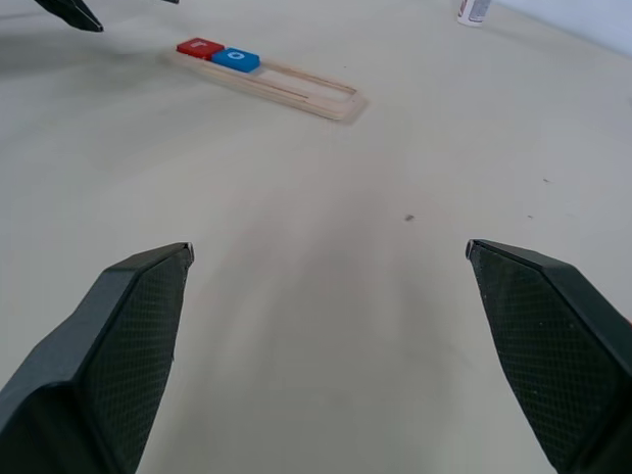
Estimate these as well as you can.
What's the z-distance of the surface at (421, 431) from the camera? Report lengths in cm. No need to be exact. In this image, the depth of the surface at (421, 431) is roughly 13 cm.
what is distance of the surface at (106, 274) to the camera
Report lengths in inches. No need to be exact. The estimated depth of the surface at (106, 274) from the camera is 3 in.
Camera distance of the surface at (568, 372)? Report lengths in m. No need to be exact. The distance between the lens and the surface at (568, 372) is 0.07 m.
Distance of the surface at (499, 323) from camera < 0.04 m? no
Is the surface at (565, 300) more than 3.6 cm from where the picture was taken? yes
